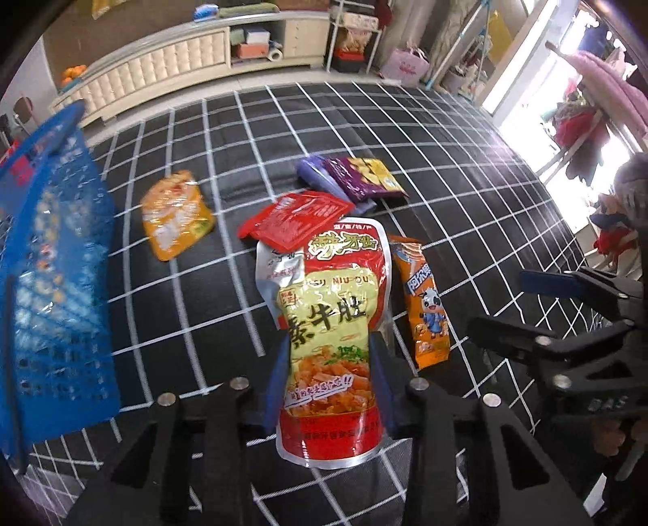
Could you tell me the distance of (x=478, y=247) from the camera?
24.3 centimetres

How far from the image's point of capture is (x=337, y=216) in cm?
15.6

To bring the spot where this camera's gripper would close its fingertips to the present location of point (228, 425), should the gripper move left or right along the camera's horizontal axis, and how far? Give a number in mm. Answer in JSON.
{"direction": "left", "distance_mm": 28}

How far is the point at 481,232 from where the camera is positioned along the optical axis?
254 millimetres

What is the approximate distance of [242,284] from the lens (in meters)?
0.188

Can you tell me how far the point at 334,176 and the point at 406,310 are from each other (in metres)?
0.134

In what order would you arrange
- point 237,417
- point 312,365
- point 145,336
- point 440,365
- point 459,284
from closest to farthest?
1. point 237,417
2. point 312,365
3. point 145,336
4. point 440,365
5. point 459,284

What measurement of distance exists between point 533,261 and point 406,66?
1.624 meters

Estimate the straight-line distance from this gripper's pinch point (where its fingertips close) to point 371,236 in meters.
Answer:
0.066

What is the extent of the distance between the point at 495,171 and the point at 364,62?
5.042ft

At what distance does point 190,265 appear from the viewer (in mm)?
186

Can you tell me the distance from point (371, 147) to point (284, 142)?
106 mm

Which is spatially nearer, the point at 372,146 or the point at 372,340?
the point at 372,340

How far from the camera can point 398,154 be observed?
281 mm

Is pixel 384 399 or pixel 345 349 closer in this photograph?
pixel 384 399

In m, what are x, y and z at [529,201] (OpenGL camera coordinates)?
(0.353, 0.123, -0.313)

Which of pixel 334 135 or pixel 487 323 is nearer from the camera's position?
pixel 487 323

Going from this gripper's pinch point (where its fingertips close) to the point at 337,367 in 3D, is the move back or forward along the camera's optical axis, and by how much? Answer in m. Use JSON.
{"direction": "back", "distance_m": 0.025}

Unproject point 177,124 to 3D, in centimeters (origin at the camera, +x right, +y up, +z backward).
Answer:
(-20.9, 20.5, -25.4)

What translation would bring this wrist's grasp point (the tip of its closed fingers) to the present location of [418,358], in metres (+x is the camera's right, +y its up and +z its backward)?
(0.068, -0.031, -0.039)

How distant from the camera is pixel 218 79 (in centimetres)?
104.1

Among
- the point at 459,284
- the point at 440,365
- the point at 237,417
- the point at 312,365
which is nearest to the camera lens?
the point at 237,417

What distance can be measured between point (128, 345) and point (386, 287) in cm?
20.6

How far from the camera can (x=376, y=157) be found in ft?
0.886

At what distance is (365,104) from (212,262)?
326 mm

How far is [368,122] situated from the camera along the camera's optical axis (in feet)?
0.988

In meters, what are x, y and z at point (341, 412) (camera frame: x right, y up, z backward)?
(0.006, -0.063, -0.098)
